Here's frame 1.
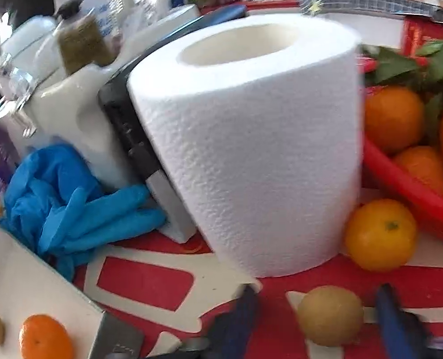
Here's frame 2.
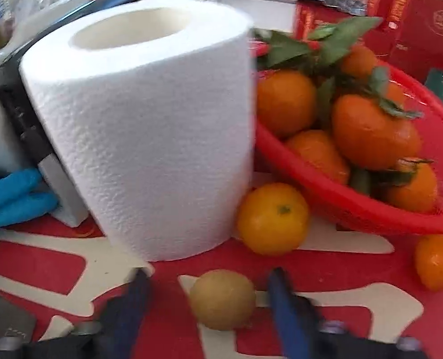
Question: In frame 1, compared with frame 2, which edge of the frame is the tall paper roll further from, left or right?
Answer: left

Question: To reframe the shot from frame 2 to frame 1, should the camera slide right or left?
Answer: left

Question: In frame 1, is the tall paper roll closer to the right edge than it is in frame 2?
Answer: yes

